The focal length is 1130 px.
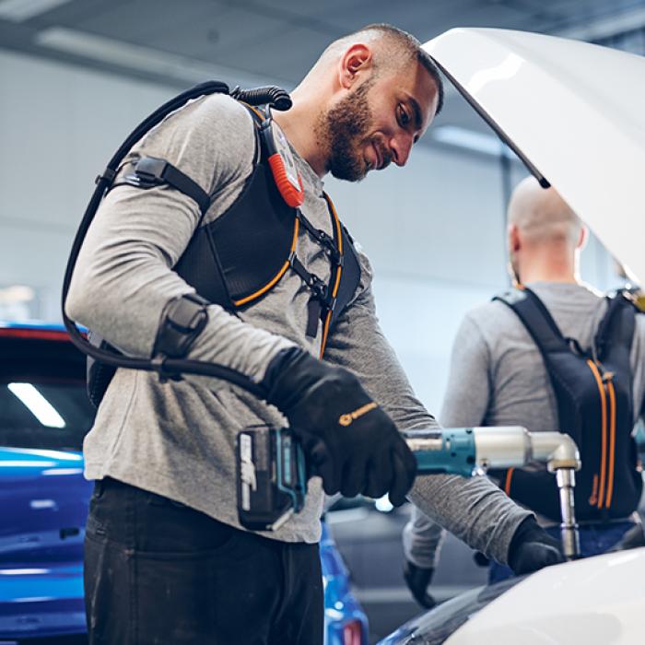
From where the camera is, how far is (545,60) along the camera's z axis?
162 centimetres

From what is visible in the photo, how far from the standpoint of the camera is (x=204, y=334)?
1.50 metres

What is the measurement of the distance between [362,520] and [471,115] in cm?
583

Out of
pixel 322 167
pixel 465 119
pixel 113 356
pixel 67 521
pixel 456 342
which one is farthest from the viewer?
pixel 465 119

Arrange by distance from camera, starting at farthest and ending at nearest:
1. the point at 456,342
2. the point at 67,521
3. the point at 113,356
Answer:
the point at 456,342 → the point at 67,521 → the point at 113,356

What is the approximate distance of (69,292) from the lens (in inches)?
63.6

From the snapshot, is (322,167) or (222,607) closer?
(222,607)

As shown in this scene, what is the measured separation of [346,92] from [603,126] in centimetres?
66

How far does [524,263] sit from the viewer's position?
3158mm

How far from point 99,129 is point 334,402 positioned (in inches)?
322

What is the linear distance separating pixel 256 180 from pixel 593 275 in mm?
10922

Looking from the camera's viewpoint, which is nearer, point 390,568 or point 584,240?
point 584,240

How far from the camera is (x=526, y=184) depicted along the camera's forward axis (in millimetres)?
3213

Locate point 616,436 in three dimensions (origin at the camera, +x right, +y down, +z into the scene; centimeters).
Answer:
(73, 28, 282)

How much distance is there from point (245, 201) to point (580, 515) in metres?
1.45

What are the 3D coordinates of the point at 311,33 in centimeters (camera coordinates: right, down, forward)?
(-8, -215, 839)

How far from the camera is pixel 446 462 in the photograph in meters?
1.56

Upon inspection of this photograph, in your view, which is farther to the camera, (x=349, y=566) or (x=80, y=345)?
(x=349, y=566)

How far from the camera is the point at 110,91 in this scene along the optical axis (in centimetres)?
934

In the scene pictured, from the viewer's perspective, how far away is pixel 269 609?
174cm

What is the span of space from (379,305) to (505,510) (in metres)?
9.18

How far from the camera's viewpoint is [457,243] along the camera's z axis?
40.2ft

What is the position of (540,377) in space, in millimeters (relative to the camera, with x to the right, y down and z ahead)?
(553, 139, 2865)
